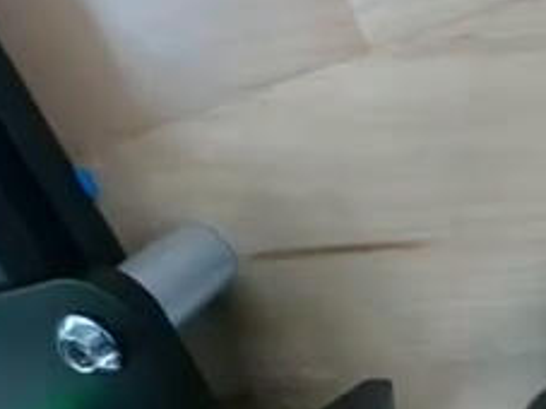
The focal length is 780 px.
Does the spot at pixel (x=544, y=374) fall at a range of less than 6.3 inches from the camera? Yes
From the camera's point of view, is the spot at pixel (x=157, y=193) more than 3 inches away? Yes
Depth reading at the spot at pixel (x=494, y=333)? ~4.1 inches
Distance of the spot at pixel (x=294, y=159) from the lens? ~4.3 inches
What's the distance to the spot at pixel (x=316, y=198) from the camera position? ~4.3 inches
Camera-to-spot at pixel (x=90, y=376) range? ~4.3 inches
Estimate depth: the spot at pixel (x=82, y=73). ~4.7 inches
